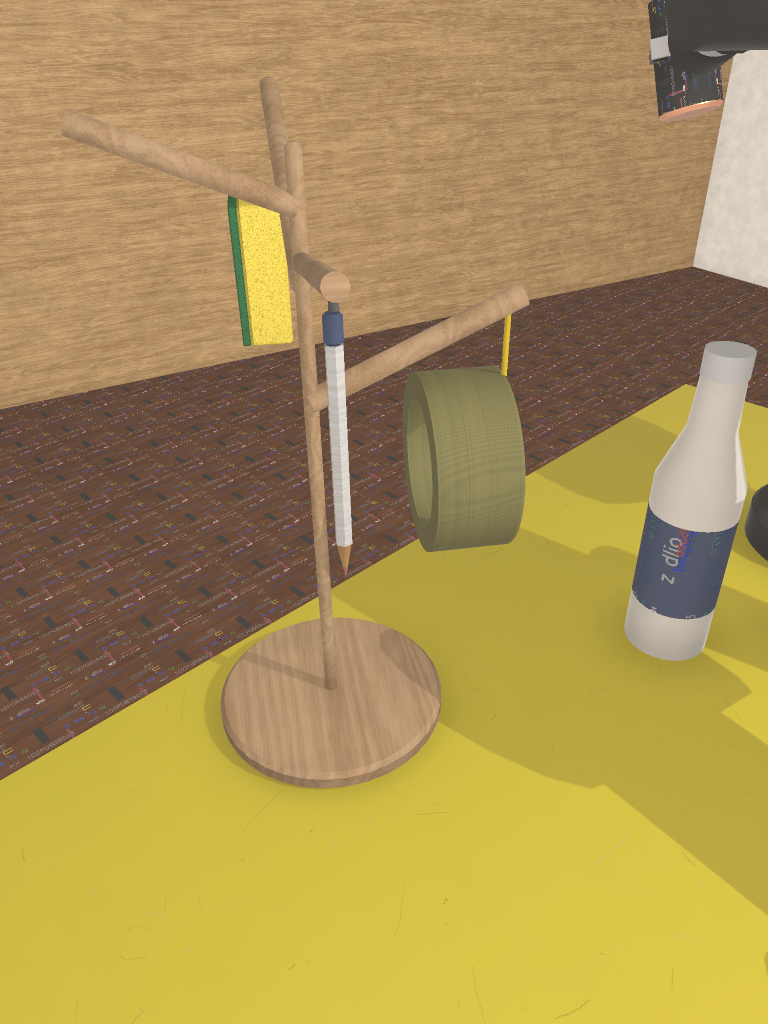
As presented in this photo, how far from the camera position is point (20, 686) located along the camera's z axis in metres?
1.705

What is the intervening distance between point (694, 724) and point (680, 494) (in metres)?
0.157

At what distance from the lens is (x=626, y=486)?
793 mm

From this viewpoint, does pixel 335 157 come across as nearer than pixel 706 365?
No

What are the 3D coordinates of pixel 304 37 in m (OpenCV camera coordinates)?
(-0.295, -1.761, 2.877)

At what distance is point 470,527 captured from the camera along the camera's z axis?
43.0 centimetres

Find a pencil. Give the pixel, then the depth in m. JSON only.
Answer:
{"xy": [338, 430], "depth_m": 0.276}

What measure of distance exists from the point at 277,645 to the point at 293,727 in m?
0.082

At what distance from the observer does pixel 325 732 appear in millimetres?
506

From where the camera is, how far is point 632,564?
68.0 centimetres

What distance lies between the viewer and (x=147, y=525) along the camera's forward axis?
2.247m

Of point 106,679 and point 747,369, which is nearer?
point 747,369

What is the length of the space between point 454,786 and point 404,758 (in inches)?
1.40

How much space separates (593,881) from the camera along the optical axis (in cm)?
43.1

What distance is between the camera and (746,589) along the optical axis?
0.648 meters

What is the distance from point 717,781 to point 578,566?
0.757 feet

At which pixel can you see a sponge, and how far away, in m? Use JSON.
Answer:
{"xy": [260, 274], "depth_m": 0.556}

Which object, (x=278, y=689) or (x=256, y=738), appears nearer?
(x=256, y=738)

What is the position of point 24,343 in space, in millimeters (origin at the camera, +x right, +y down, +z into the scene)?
(-1337, -627, 2883)
